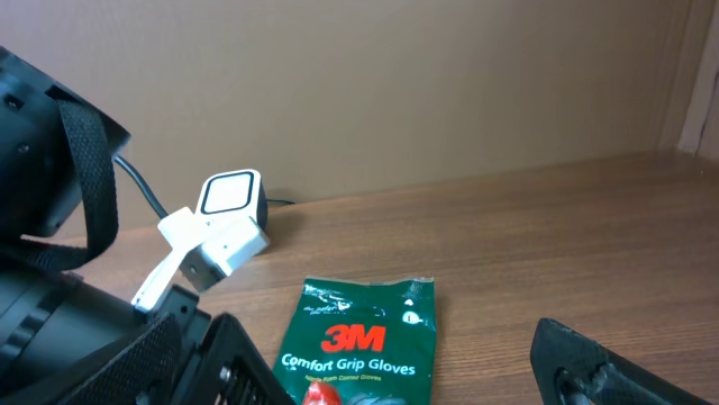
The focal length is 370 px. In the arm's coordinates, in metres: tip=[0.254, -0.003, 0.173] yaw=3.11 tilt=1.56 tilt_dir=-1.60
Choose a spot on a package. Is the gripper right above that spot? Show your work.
Package: pixel (361, 338)
Spot straight below the gripper: below the picture
Gap right in the picture ~ -0.021 m
Gap up in the picture ~ 0.164 m
Picture right, in the arm's axes = (cos(yaw), sin(yaw)) = (cos(3.11), sin(3.11)) = (-1.000, 0.032)
Picture up, in the arm's axes = (-sin(yaw), cos(yaw)) = (-0.032, -1.000)
Move = gap right * picture right + gap up * picture up = -0.021 * (-1.000, 0.032) + 0.164 * (-0.032, -1.000) = (0.016, -0.165) m
Goal = tip + move = (0.254, -0.003) + (0.016, -0.165) = (0.270, -0.168) m
Distance to move = sqrt(0.016**2 + (-0.165)**2) = 0.166 m
Lined up (within 0.02 m)? 0.166 >= 0.02, so no
